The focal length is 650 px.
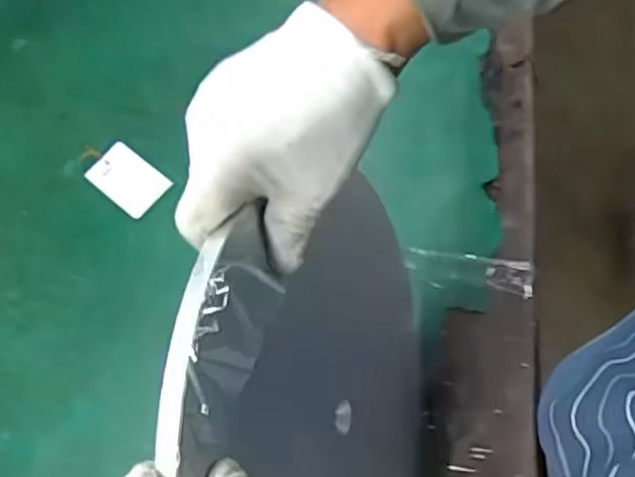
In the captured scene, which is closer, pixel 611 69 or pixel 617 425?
pixel 617 425

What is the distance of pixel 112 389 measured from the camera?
23.95 inches

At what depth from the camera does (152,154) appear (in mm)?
696

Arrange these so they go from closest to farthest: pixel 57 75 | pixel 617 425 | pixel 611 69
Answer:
pixel 617 425 → pixel 57 75 → pixel 611 69

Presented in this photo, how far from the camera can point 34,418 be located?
601 millimetres

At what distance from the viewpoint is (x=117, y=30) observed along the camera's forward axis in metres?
0.752

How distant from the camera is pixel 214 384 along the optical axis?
0.278 meters

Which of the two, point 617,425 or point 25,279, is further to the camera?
point 25,279

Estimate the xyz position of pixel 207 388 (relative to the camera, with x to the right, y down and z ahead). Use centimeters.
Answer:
(-4.7, 6.4, 27.8)

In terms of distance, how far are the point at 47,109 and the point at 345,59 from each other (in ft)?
1.698

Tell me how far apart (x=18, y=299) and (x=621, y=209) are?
1.214 meters

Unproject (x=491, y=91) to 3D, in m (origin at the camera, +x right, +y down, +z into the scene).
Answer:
(0.181, -0.153, 0.681)

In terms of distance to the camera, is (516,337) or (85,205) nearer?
(516,337)

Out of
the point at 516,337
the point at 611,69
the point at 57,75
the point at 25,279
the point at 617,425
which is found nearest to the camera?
the point at 617,425

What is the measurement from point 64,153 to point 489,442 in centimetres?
50.6

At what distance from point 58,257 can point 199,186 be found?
1.375 ft

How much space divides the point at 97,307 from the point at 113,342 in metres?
0.042

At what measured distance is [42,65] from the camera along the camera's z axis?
2.399 feet

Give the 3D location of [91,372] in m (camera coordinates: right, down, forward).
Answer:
(-0.213, 0.126, 0.616)

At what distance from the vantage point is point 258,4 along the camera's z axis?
30.48 inches

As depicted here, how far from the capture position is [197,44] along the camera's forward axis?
74.9cm

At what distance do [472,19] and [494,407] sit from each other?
366 millimetres

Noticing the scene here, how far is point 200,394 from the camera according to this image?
27.8cm
